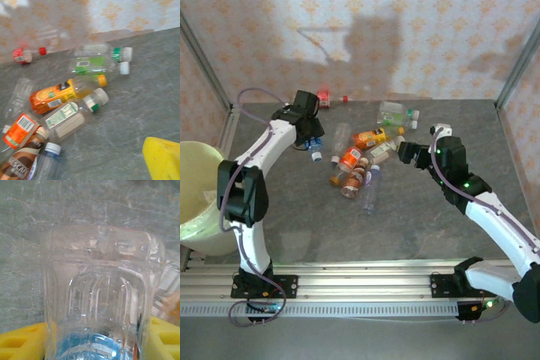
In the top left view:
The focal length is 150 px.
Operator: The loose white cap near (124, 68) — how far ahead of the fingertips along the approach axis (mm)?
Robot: 283 mm
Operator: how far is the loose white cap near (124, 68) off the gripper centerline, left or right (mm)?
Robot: right: 137 mm
